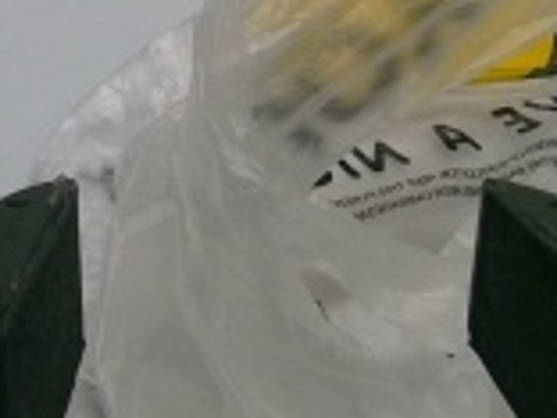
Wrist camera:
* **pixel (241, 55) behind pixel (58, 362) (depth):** 119 millimeters.
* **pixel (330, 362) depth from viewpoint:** 186 millimeters.
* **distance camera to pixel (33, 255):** 82 millimeters.
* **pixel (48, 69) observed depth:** 263 millimeters.
